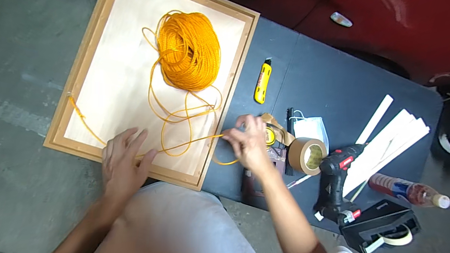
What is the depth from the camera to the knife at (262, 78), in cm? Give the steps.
Edges: (269, 57), (258, 103)
Actual size across the line of sight: about 15.5 cm
Apparent size = sqrt((269 - 258)^2 + (103 - 57)^2) = 47 px
Focal length: about 200 px
Depth = focal length * actual size / apparent size = 200 * 15.5 / 47 = 66.0 cm
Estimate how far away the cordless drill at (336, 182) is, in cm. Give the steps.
Edges: (347, 146), (339, 225)
Actual size across the line of sight: about 25.9 cm
Apparent size = sqrt((347 - 339)^2 + (225 - 146)^2) = 79 px
Depth = focal length * actual size / apparent size = 200 * 25.9 / 79 = 65.6 cm
